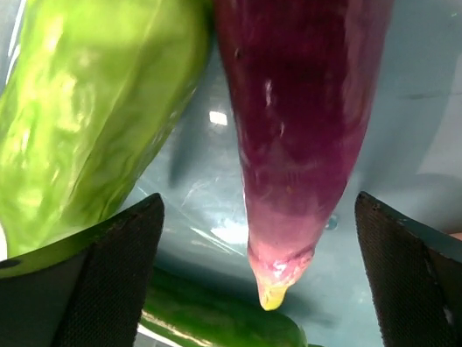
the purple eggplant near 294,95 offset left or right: right 1 centimetre
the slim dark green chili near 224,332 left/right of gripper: left
